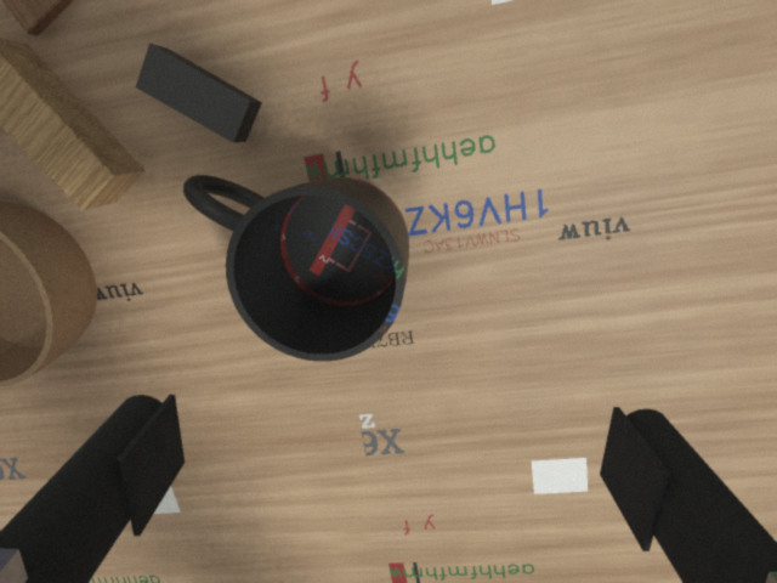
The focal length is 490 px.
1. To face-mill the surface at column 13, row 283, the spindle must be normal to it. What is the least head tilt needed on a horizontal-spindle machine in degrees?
approximately 90 degrees
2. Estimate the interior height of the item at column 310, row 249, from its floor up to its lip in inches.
approximately 2.8 inches
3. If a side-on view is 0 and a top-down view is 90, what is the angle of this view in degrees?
approximately 70 degrees
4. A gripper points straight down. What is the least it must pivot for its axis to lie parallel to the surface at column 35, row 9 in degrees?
approximately 90 degrees
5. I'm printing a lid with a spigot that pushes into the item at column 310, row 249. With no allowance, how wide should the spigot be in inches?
approximately 3.1 inches
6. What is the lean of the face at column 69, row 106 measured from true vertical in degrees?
approximately 0 degrees
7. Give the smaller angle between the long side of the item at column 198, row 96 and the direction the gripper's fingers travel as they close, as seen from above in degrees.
approximately 27 degrees
